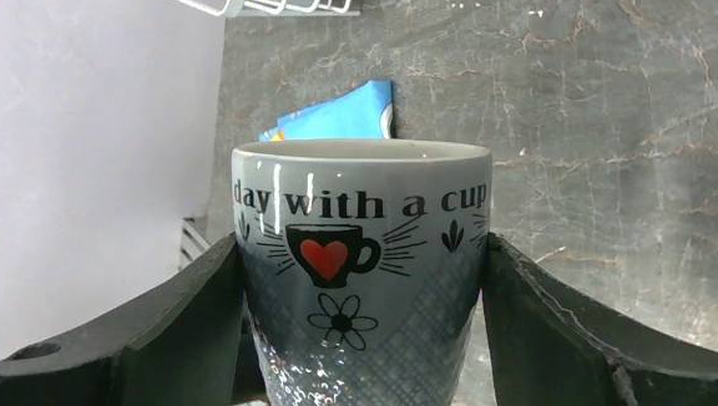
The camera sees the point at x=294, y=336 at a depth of 5.0 in.
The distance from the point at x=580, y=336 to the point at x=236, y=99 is 22.8 in.
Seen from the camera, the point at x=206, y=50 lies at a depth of 28.2 in.
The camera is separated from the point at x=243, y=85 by 23.5 in.
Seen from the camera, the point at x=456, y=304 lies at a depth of 5.1 in.
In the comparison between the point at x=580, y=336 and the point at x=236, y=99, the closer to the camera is the point at x=580, y=336.
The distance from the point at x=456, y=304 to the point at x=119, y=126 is 25.9 in.
